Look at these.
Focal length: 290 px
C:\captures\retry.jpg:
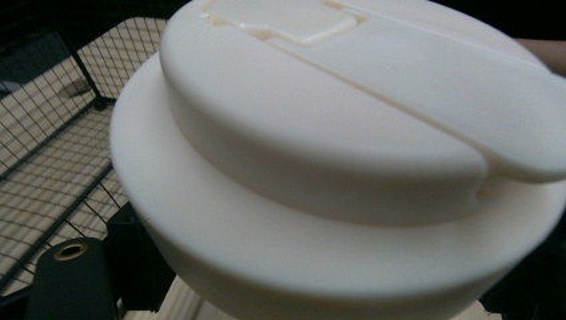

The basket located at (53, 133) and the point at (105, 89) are 104 millimeters apart.
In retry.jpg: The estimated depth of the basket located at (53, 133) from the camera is 347 millimeters.
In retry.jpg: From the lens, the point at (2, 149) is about 336 millimeters away.
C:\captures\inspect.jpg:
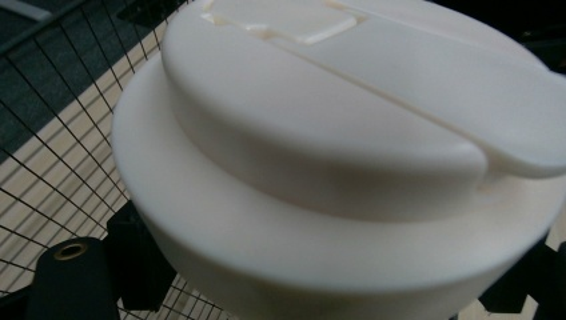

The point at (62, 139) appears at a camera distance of 287 millimeters.
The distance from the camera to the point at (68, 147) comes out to 284 millimeters.
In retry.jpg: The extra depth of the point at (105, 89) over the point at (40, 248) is 280 millimeters.
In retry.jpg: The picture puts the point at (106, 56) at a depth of 485 millimeters.
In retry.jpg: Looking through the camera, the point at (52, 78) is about 440 millimeters away.
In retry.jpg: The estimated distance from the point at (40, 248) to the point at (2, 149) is 292 millimeters.
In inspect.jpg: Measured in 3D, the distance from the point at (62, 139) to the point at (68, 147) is 12 millimeters.
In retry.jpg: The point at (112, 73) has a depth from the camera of 445 millimeters.
